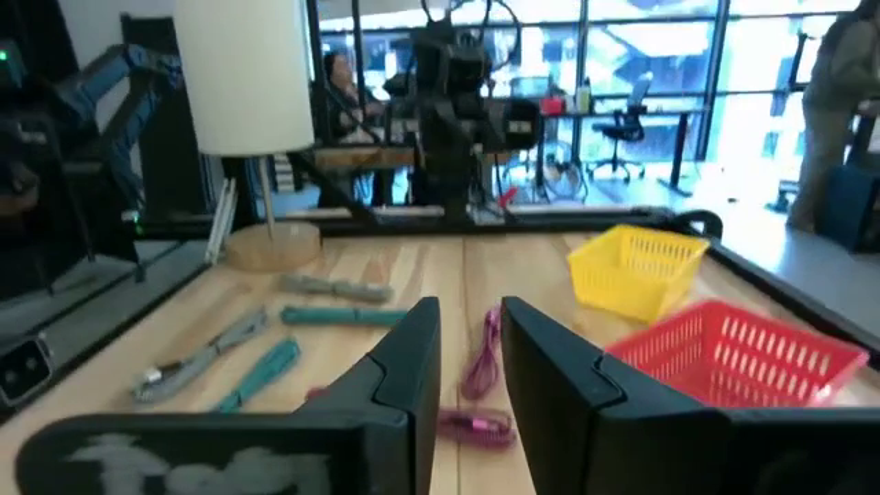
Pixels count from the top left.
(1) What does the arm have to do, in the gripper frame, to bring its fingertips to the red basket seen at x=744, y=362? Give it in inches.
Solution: right 9.7in / down 6.5in / forward 8.5in
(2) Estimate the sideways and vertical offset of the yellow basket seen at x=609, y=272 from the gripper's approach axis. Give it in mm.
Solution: right 174mm / down 141mm
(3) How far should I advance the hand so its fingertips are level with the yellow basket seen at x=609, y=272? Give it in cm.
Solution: 34.5cm
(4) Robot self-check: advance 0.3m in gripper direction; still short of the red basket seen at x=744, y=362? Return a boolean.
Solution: false
